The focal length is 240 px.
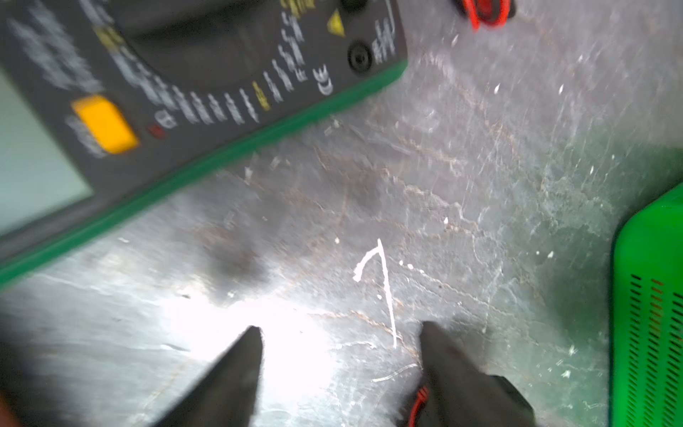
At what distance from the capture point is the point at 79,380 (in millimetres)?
99

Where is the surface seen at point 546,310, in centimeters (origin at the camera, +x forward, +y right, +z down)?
(19.7, 17.0, 8.2)

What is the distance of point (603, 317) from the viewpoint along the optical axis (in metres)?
0.23

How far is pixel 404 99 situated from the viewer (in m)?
0.12

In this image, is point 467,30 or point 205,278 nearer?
point 205,278

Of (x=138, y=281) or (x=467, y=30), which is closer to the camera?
(x=138, y=281)

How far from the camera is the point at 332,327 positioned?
13.4 cm

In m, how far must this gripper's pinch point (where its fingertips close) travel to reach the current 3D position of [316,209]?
0.06

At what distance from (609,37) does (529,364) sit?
9.50 inches

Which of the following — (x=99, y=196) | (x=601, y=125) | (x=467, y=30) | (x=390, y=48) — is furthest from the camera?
(x=601, y=125)

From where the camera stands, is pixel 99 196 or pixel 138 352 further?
pixel 138 352

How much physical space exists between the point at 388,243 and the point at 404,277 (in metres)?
0.02

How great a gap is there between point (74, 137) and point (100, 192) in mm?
15

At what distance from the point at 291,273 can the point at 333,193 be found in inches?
1.70

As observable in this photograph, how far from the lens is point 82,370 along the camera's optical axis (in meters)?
0.10

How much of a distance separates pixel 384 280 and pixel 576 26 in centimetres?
19.7

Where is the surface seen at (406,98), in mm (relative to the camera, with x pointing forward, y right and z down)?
(125, 34, -52)

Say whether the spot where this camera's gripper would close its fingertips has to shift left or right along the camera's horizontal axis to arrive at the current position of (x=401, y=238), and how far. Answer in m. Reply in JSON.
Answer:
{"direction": "right", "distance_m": 0.035}

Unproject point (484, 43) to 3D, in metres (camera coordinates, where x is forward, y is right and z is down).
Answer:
(0.134, 0.081, -0.085)

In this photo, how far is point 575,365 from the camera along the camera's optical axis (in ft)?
0.75

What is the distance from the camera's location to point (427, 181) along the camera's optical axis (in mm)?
138

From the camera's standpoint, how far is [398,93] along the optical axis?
0.404ft

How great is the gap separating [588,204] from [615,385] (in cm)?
21.2

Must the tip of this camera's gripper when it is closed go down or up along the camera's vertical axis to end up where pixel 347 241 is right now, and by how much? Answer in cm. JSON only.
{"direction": "up", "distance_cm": 3.2}

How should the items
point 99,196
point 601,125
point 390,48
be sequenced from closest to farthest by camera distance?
point 99,196, point 390,48, point 601,125

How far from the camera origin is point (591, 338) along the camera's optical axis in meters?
0.23

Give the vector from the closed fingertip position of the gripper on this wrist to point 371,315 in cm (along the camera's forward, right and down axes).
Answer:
(4.6, 1.8, 1.1)
